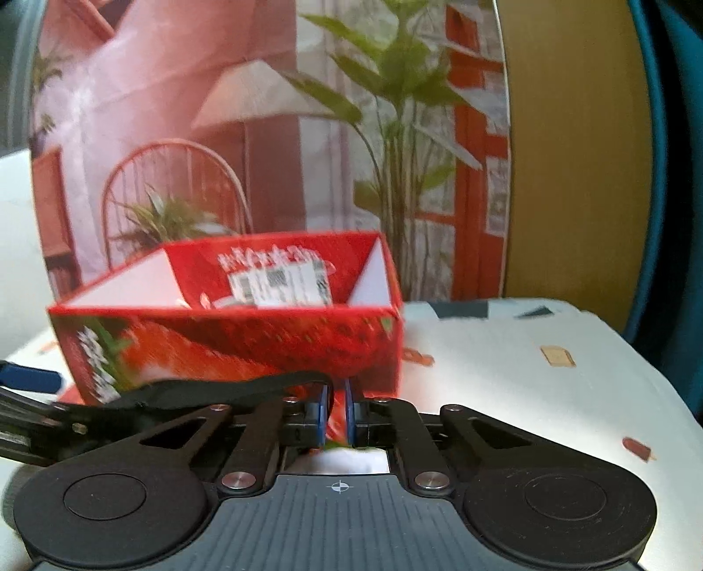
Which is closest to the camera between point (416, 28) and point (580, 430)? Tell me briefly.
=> Looking at point (416, 28) and point (580, 430), what sits nearer the lens is point (580, 430).
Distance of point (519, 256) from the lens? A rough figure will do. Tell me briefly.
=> In camera coordinates, point (519, 256) has a depth of 23 in.
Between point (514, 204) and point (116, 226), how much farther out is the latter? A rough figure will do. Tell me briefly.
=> Point (116, 226) is more remote from the camera than point (514, 204) by 5 in.
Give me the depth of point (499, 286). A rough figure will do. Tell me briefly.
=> From the lens, point (499, 286) is about 24 in away.
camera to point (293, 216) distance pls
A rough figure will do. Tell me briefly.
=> From where the picture was taken, point (293, 216) is about 25 in away.
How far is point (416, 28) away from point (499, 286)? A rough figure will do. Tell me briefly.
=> The distance from point (416, 28) to point (499, 286) is 21 in.
